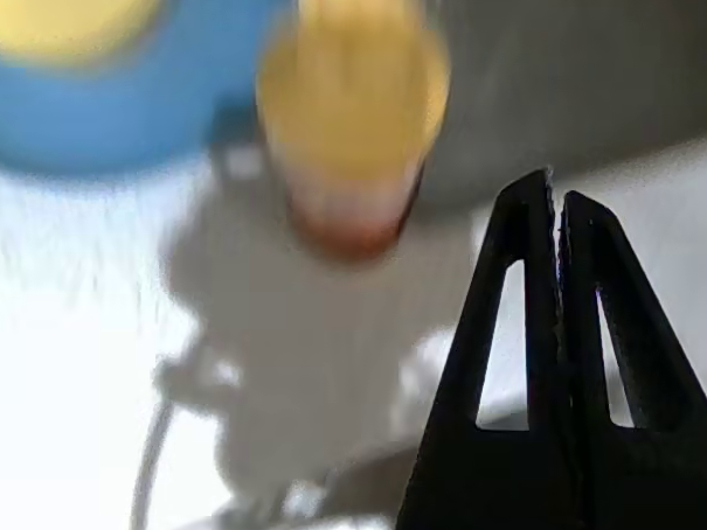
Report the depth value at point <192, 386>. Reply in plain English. Point <192, 386> sits about 400 millimetres away.
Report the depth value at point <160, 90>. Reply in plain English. Point <160, 90> sits about 412 millimetres away.
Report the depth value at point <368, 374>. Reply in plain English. Point <368, 374> sits about 403 millimetres away.
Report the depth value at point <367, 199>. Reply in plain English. Point <367, 199> sits about 238 millimetres away.
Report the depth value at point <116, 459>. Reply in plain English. Point <116, 459> sits about 395 millimetres away.
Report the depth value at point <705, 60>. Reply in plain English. Point <705, 60> sits about 678 millimetres away.
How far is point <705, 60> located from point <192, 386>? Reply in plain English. approx 560 millimetres
